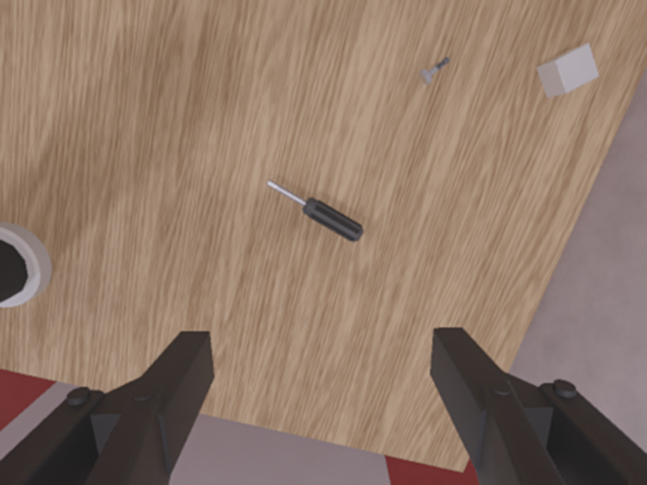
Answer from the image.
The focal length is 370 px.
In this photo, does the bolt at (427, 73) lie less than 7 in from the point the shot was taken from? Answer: no
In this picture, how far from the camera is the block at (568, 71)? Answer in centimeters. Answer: 32.8
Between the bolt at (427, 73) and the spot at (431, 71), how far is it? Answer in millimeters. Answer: 7
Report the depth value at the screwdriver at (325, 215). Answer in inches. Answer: 14.6
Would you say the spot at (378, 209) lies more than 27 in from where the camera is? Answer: no
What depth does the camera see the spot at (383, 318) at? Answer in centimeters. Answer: 42.0
